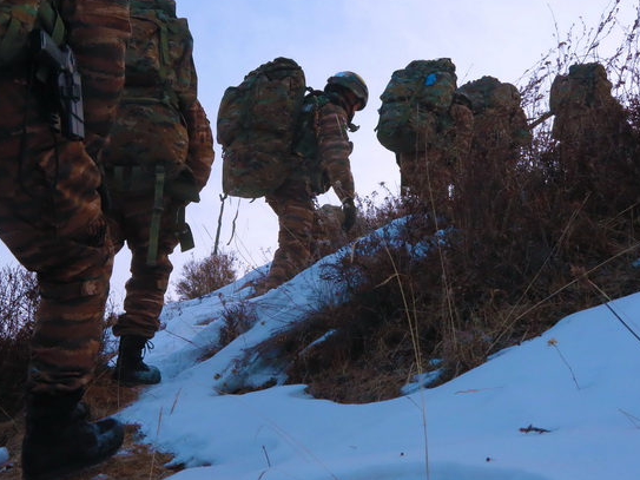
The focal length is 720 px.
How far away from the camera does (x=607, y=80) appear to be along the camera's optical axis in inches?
164

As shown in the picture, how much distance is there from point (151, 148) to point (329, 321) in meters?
1.29

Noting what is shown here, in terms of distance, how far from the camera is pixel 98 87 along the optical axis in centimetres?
224

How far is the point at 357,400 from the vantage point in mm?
2828

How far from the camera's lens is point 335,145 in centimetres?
672

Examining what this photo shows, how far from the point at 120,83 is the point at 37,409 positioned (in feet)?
3.77

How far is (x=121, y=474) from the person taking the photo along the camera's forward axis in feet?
8.53

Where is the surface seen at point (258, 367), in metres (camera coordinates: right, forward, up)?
(-0.32, 3.68, -0.64)

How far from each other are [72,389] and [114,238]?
1.68 metres

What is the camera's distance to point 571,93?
413 centimetres

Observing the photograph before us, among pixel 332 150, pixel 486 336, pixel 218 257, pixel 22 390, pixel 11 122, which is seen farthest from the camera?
pixel 218 257

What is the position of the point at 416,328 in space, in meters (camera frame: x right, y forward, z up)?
(0.37, 2.94, -0.34)

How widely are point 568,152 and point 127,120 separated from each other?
2213 millimetres

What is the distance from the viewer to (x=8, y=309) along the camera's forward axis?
150 inches

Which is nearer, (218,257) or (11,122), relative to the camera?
(11,122)

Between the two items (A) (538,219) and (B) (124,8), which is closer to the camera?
(B) (124,8)

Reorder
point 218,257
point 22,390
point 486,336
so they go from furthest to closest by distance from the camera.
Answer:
point 218,257 > point 22,390 > point 486,336

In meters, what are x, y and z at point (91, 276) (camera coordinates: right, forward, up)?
(-0.78, 2.39, -0.13)

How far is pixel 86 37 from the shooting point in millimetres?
2183

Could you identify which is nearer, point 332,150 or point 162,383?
point 162,383

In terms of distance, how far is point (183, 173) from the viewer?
399 cm

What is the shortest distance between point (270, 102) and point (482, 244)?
4.21 metres

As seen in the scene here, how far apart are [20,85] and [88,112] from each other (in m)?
0.28
